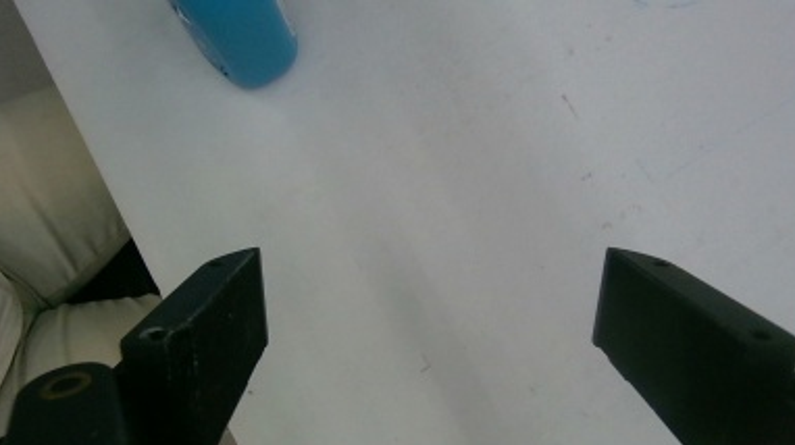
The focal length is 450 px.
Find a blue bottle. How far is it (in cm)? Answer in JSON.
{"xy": [238, 38], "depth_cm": 20.5}
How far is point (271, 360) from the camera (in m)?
0.228
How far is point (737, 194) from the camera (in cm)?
23.1
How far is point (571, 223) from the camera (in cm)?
23.2
